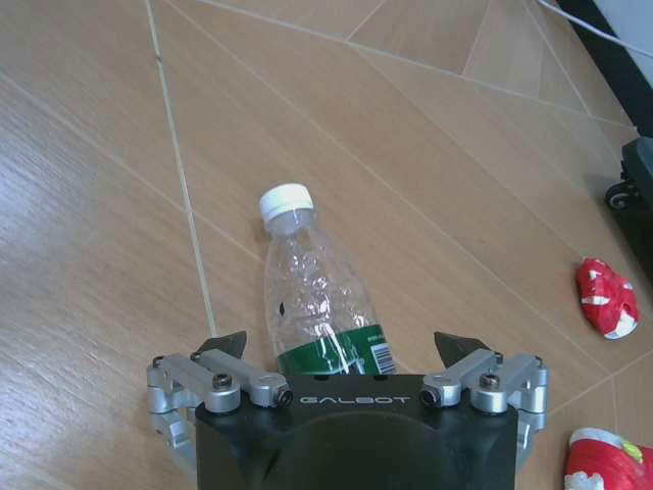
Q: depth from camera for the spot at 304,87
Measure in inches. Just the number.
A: 13.6
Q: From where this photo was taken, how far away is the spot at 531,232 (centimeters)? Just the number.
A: 45.0
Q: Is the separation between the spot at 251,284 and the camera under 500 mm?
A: Yep.
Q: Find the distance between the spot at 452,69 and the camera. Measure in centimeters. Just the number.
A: 52.2
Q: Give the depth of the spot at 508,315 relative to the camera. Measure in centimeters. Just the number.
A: 36.4
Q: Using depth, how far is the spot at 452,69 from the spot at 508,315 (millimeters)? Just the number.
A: 336
